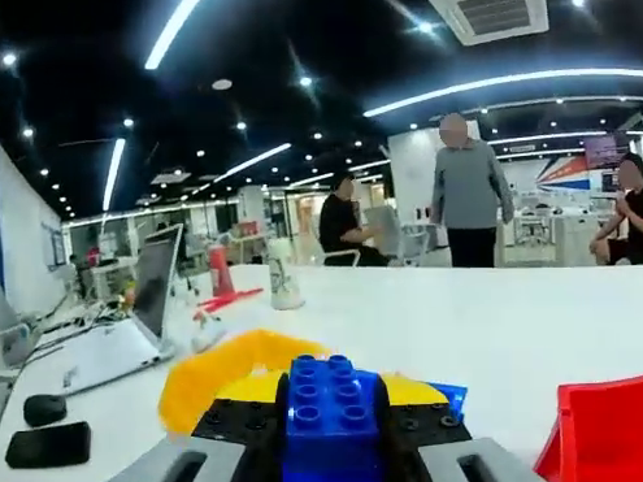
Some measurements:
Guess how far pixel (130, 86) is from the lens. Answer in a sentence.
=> Relative to the camera, pixel (130, 86) sits at a depth of 212.0cm.
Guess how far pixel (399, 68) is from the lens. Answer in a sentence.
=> Relative to the camera, pixel (399, 68) sits at a depth of 271.5cm.
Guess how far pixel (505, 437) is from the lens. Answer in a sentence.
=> Relative to the camera, pixel (505, 437) sits at a depth of 16.1cm.
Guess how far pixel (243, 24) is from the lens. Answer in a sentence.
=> Relative to the camera, pixel (243, 24) sits at a depth of 178.1cm.
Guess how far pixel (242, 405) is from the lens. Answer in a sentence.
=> Relative to the camera, pixel (242, 405) sits at a depth of 7.8cm.
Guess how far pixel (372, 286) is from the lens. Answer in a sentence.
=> Relative to the camera, pixel (372, 286) sits at a depth of 75.9cm.
